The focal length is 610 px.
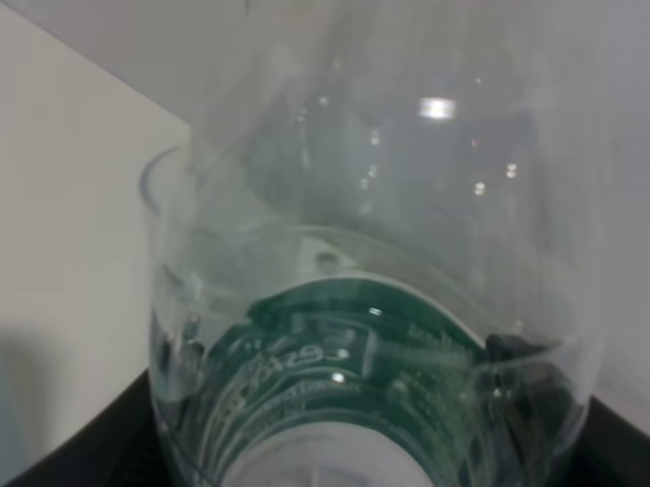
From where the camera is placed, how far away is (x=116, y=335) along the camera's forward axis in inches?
12.91

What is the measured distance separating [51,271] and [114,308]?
4.9cm

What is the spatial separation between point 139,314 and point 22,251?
8.7 cm

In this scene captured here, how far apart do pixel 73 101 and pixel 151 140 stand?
6.9 centimetres

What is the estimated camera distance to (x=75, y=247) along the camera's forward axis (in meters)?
0.376

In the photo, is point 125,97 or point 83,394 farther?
point 125,97

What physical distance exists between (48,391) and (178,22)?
229 millimetres

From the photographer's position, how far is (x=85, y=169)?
432 millimetres

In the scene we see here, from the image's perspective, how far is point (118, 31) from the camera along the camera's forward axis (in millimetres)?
419

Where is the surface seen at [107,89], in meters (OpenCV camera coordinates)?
(-0.171, -0.125, 0.490)

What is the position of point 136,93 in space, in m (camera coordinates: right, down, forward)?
(-0.149, -0.123, 0.494)

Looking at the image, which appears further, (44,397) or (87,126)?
(87,126)

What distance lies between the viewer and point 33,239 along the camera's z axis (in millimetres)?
375

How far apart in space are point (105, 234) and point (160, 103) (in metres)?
0.112

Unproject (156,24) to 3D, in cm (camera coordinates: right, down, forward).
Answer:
(-10.6, -14.2, 39.4)

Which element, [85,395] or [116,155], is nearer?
[85,395]

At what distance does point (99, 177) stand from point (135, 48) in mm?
92

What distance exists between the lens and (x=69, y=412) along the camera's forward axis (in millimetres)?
289

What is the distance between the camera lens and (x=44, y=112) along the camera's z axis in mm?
458

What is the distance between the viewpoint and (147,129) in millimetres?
472

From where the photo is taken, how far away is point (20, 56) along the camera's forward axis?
0.485 m
